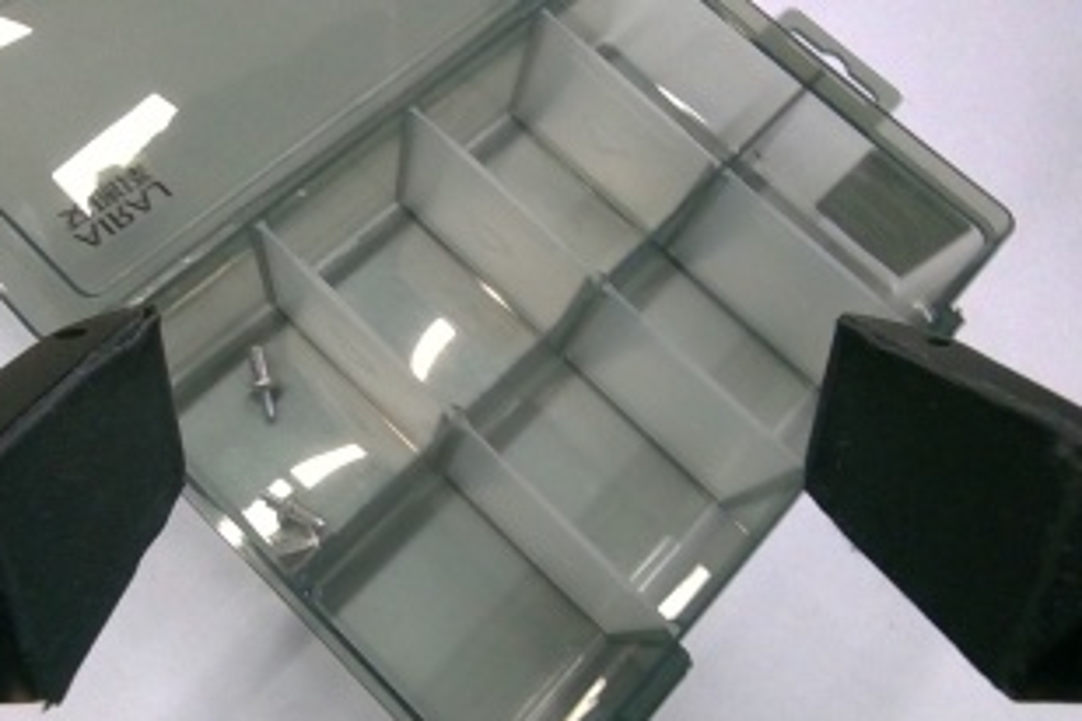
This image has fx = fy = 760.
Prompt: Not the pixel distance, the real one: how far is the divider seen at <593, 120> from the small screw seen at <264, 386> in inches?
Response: 4.6 inches

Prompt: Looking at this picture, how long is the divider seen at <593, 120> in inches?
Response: 2.3 inches

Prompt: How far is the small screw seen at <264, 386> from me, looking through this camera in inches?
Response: 7.8 inches

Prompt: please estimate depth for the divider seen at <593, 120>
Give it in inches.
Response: 8.4 inches

